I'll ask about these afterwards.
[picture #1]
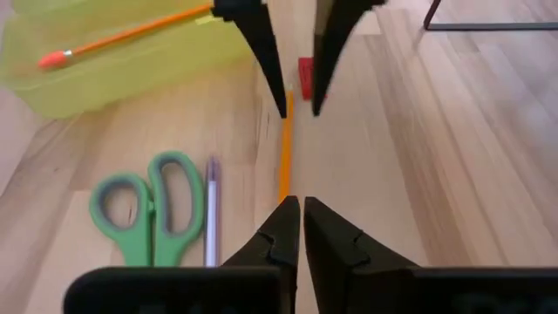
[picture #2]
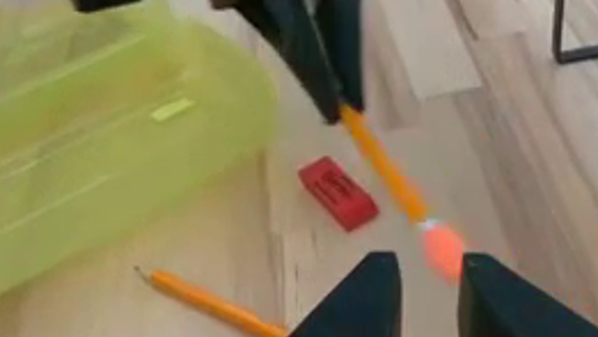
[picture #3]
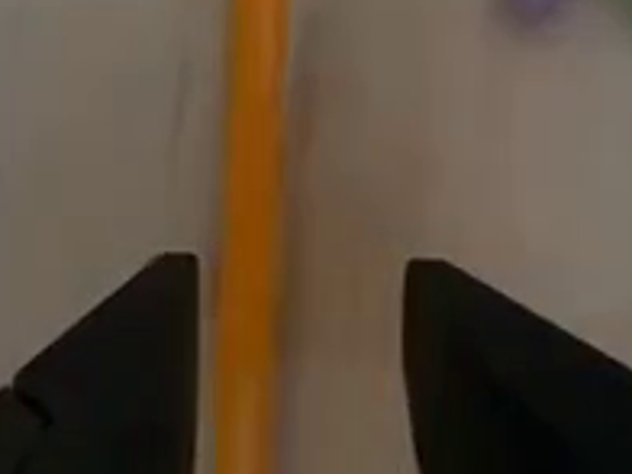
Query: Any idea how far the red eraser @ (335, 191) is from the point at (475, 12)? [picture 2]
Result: About 0.19 m.
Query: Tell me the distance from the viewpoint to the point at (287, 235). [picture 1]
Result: About 0.07 m.
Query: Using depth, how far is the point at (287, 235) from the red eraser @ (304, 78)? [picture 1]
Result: About 0.21 m.
